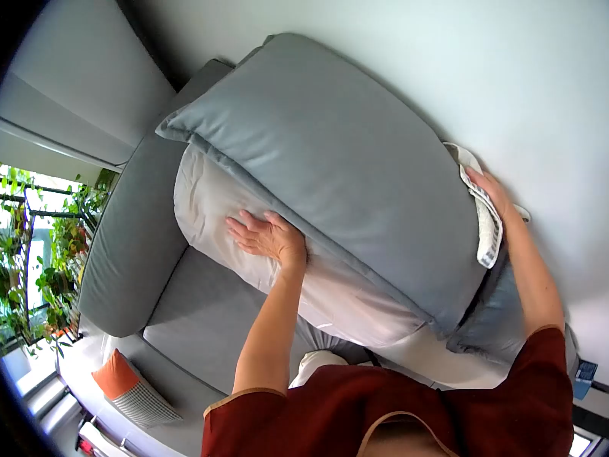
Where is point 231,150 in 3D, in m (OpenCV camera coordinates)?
(-0.099, -0.102, 0.292)

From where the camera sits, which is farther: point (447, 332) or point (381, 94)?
point (447, 332)

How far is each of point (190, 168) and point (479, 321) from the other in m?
0.651

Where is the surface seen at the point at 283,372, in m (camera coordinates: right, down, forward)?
(-0.035, 0.197, 0.277)

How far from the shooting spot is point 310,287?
1.532 ft

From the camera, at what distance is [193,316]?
2.493ft

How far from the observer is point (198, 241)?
1.698ft

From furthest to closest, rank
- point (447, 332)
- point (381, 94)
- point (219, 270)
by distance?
point (219, 270) > point (447, 332) > point (381, 94)

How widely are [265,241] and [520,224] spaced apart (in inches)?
17.52

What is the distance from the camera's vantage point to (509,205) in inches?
10.12

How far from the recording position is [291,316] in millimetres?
349

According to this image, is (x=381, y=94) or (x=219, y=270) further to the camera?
(x=219, y=270)

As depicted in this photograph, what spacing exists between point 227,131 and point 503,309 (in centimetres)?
58.0

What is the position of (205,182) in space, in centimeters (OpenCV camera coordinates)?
(-19.1, -8.5, 41.7)

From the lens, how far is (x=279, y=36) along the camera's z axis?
0.300m

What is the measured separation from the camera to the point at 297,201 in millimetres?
297

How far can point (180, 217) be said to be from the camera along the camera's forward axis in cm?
49.4

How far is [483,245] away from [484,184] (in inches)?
3.74

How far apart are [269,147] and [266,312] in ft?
0.739

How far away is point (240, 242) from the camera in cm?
46.4

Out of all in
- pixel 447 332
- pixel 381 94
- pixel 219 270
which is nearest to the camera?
pixel 381 94

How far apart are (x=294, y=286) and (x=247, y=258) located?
146 mm
